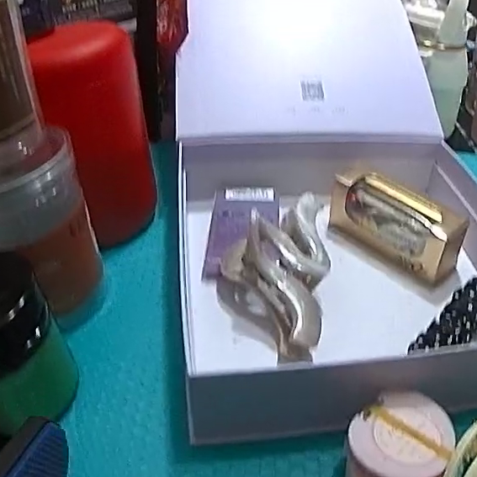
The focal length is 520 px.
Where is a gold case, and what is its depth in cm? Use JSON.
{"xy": [401, 228], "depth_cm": 35.5}
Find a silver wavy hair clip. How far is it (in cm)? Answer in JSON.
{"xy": [275, 283], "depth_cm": 30.1}
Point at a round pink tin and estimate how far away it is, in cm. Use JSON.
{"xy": [397, 452], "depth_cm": 22.5}
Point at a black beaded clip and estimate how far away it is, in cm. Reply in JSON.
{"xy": [456, 316], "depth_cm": 31.0}
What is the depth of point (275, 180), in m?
0.417
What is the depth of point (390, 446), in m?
0.227
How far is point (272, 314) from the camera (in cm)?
30.7
